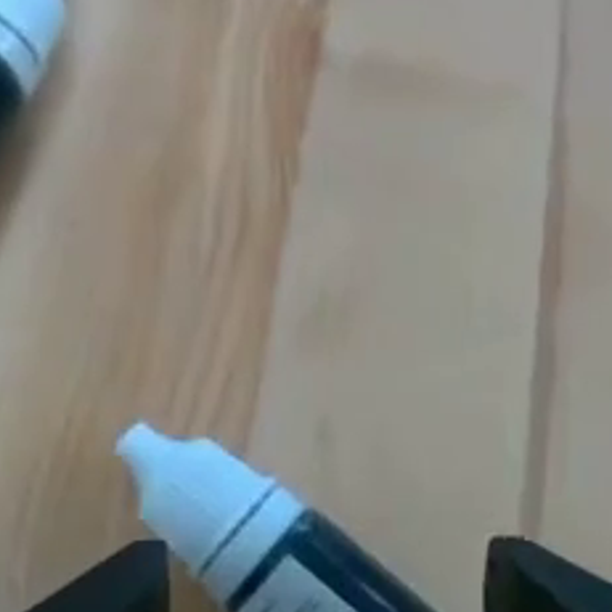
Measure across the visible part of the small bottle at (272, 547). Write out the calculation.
True span ≈ 1.6 cm
Edges: (223, 605), (306, 508)
Apparent span = sqrt((306 - 223)^2 + (605 - 508)^2) = 128 px
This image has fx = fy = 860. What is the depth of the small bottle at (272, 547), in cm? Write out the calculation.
Depth = focal length * true span / apparent span = 860 * 1.6 / 128 = 10.8 cm
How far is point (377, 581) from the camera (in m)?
0.110
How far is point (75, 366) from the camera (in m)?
0.131
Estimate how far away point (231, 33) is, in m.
0.151
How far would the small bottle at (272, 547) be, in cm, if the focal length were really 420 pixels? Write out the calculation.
Depth = focal length * true span / apparent span = 420 * 1.6 / 128 = 5.2 cm
